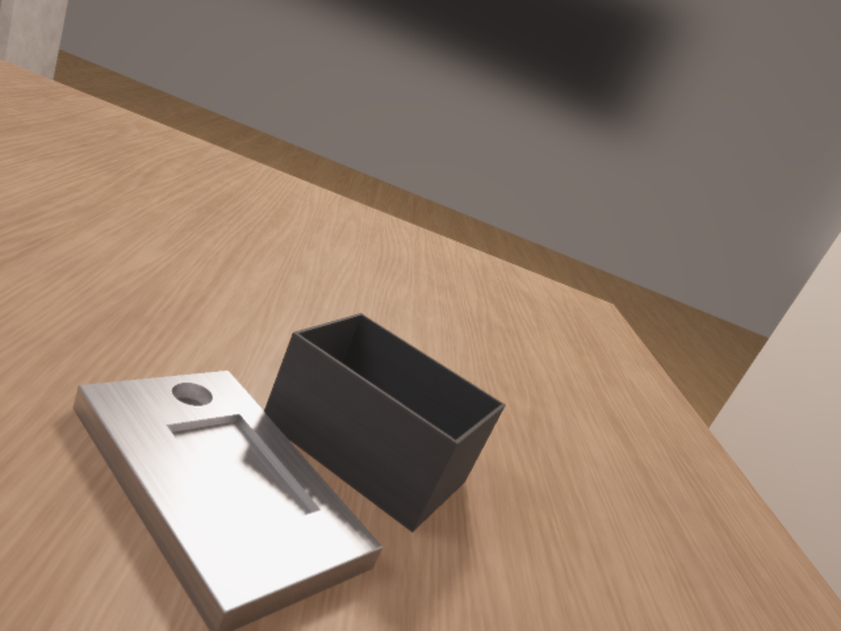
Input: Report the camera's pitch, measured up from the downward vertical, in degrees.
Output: 70 degrees.
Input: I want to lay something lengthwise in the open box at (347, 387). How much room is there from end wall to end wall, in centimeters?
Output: 8.8 cm.
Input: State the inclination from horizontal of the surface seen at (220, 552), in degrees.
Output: 0 degrees.
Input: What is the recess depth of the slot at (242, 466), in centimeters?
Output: 0.5 cm.
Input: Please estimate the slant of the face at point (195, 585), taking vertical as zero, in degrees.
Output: 0 degrees.
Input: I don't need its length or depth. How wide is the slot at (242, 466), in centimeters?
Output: 3.5 cm.
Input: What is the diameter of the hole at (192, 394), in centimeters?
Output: 1.8 cm.
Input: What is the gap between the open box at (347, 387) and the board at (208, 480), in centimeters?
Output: 0.8 cm.
